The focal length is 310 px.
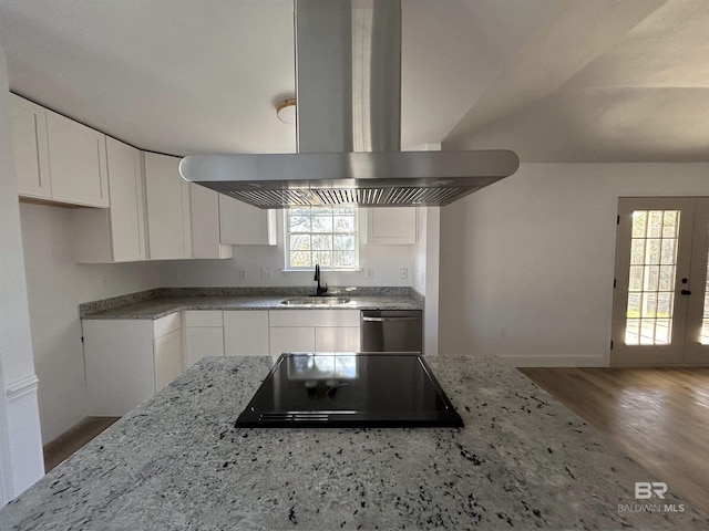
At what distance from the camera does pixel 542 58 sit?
1.89m

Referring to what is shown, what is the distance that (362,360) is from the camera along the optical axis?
1.53m

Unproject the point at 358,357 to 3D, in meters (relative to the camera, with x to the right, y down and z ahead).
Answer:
(0.02, 0.47, 1.56)

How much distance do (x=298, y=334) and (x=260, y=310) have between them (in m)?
0.44

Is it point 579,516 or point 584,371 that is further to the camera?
point 584,371

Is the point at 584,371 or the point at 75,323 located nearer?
the point at 75,323

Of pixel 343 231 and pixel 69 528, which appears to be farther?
pixel 343 231

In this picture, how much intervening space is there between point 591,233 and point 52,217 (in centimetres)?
528

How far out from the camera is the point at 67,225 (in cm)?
251

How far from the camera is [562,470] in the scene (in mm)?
791

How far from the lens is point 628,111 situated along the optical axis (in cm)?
278

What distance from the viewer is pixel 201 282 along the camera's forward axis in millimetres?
3652

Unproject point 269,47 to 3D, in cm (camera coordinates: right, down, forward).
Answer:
(-41, -105, 147)

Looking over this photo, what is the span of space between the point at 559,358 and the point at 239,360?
377cm

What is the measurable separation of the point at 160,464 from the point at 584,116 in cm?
388

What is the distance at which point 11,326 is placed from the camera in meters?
1.41

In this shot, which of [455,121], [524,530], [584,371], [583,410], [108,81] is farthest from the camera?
[584,371]

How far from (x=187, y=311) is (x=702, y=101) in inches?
198

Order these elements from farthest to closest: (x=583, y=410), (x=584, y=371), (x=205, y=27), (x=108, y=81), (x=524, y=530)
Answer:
(x=584, y=371)
(x=583, y=410)
(x=108, y=81)
(x=205, y=27)
(x=524, y=530)

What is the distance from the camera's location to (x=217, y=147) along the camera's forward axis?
283 centimetres

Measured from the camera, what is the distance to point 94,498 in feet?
2.36

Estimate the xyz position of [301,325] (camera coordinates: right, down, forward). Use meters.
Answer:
(-0.52, 0.60, 3.01)

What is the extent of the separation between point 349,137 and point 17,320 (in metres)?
1.75
